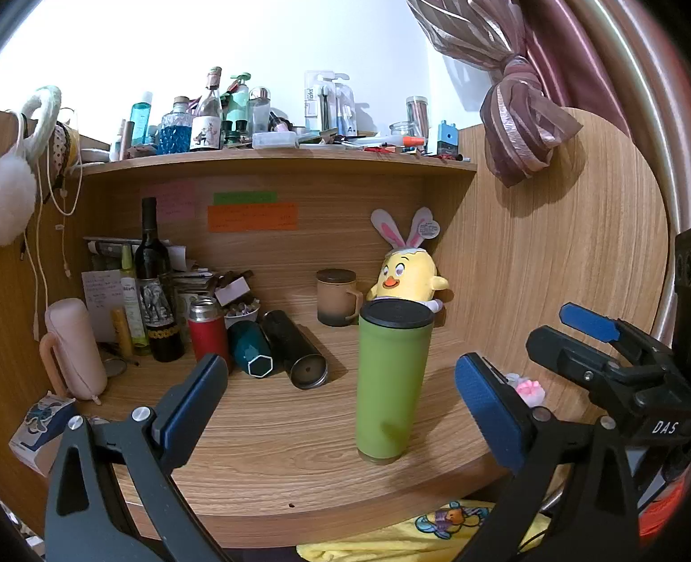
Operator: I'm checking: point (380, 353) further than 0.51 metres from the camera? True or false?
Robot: false
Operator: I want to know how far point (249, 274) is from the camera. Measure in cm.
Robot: 59 centimetres
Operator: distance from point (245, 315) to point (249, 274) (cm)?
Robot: 10 centimetres
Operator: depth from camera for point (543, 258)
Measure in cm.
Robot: 35 centimetres
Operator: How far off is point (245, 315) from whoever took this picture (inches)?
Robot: 21 inches
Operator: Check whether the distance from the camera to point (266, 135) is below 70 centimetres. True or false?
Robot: true
